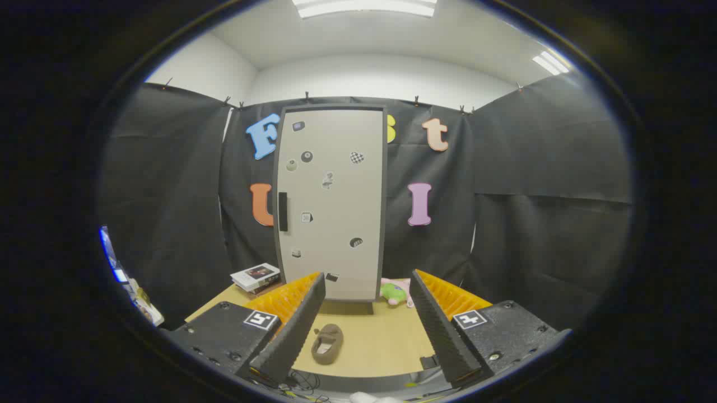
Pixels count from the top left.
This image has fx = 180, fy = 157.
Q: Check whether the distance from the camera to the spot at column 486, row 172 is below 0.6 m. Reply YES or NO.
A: NO
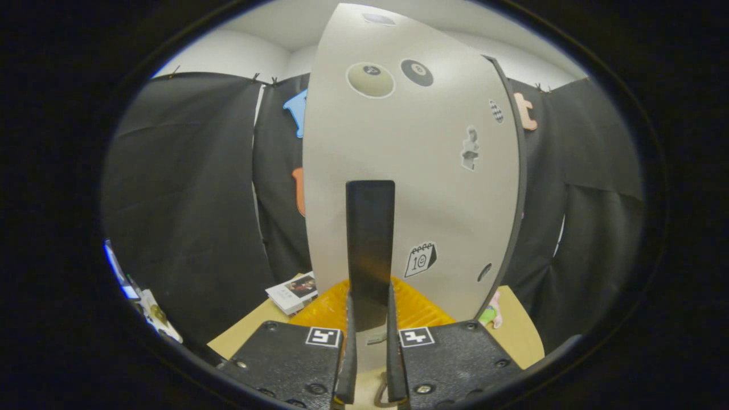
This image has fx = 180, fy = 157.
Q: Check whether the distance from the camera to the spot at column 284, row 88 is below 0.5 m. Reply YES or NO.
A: NO
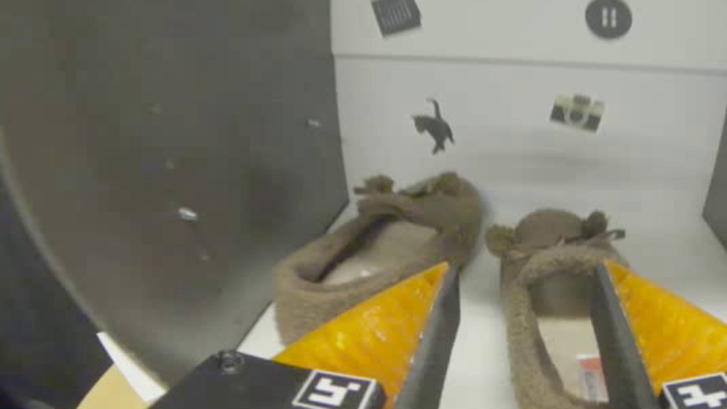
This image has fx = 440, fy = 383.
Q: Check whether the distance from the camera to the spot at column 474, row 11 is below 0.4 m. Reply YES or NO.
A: YES
